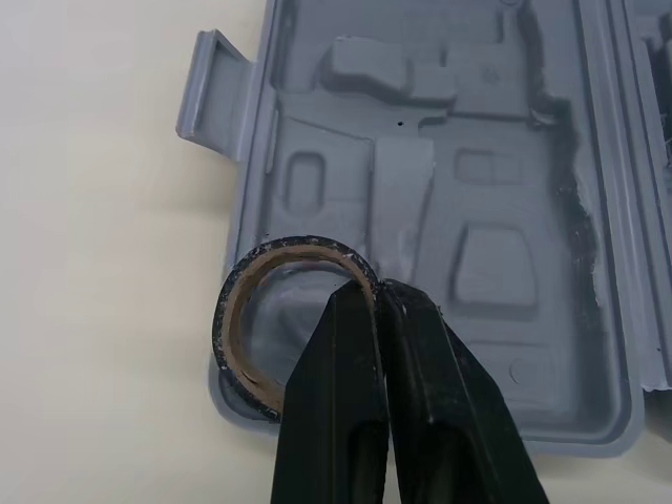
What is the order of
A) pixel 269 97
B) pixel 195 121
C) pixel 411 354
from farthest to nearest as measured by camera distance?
1. pixel 269 97
2. pixel 195 121
3. pixel 411 354

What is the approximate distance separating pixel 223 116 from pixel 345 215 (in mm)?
51

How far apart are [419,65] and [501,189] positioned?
0.177 feet

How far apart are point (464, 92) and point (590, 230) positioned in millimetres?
67

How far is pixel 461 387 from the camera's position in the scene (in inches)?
2.46

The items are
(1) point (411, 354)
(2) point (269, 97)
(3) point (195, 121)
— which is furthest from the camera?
(2) point (269, 97)

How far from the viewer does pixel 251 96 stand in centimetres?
13.9

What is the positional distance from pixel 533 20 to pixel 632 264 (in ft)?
0.327

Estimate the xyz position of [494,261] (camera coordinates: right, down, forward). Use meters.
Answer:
(0.050, 0.003, 0.134)

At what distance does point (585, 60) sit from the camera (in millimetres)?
144

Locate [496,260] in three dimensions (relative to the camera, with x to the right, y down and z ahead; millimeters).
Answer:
(51, 3, 134)

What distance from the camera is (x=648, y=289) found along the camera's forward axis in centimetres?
11.9

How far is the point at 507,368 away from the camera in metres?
0.128

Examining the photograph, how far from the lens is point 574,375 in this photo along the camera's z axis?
12.5cm

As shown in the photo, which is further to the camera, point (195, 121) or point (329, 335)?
point (195, 121)

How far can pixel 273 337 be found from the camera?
0.115 metres

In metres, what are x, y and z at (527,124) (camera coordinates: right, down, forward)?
(0.070, -0.048, 0.152)

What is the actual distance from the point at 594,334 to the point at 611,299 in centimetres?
1.1

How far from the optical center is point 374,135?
0.148 m

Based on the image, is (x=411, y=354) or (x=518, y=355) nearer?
(x=411, y=354)

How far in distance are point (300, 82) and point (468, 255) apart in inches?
3.58

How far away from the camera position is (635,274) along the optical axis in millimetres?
120

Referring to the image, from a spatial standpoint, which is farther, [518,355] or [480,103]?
[480,103]
